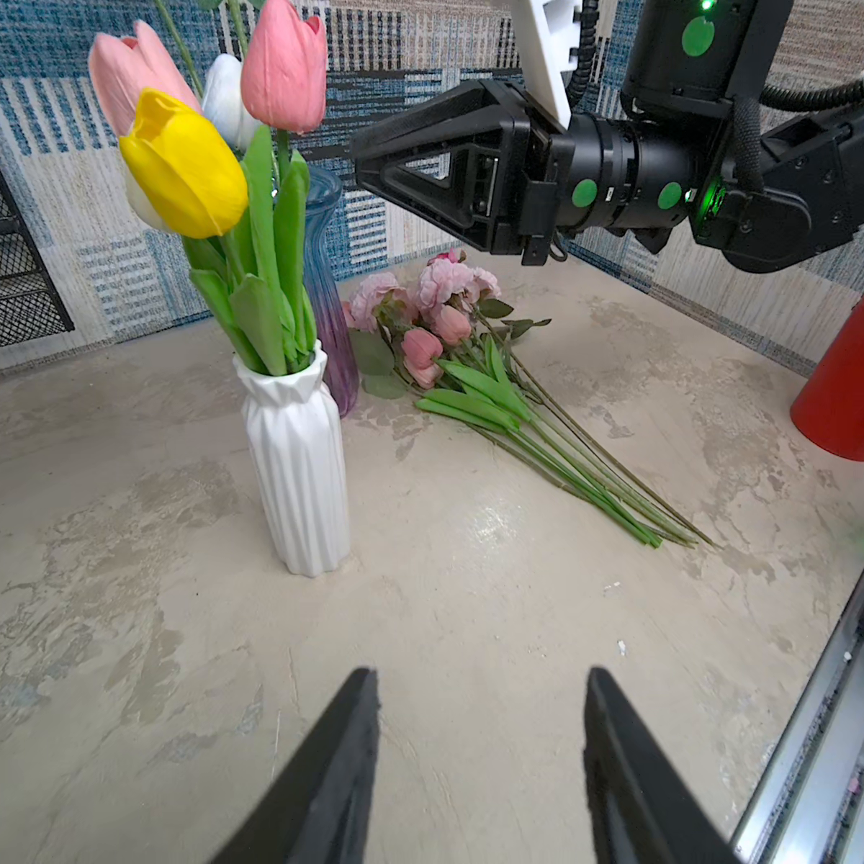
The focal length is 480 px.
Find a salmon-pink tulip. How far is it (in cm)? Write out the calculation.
Pixel: (284, 61)
Edges: (243, 64), (325, 67)
Size in the image = √((325 − 243)² + (67 − 64)²) = 82 px
Real size ≈ 3.4 cm
Distance = focal length × real size / size in the image = 480 × 3.4 / 82 = 19.9 cm
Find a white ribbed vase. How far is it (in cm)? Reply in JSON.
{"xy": [289, 406], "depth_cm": 28.8}
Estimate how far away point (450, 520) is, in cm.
44.2
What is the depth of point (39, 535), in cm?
39.0
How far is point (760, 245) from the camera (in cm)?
29.0
